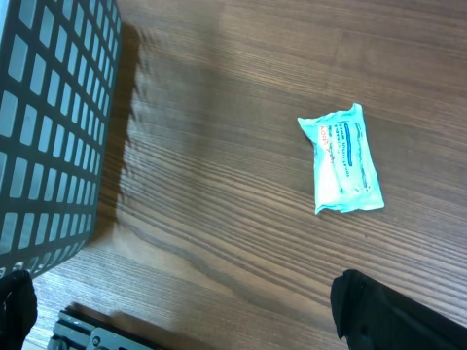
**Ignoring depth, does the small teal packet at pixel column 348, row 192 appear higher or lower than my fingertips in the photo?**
higher

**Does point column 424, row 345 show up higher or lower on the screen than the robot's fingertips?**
lower

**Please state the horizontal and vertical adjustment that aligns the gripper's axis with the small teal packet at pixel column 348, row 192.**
right: 18.1 cm, down: 10.1 cm

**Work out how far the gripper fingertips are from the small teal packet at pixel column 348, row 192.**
31.6 cm

